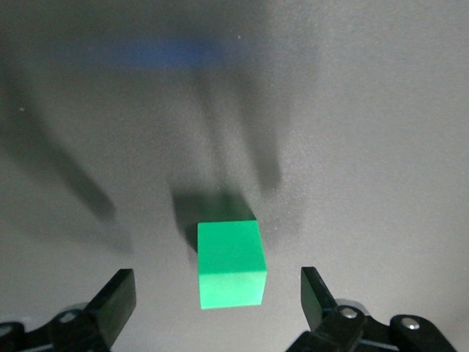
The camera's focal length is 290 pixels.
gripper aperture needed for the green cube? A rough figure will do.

About 3 cm.

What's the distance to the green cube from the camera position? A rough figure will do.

About 14 cm.

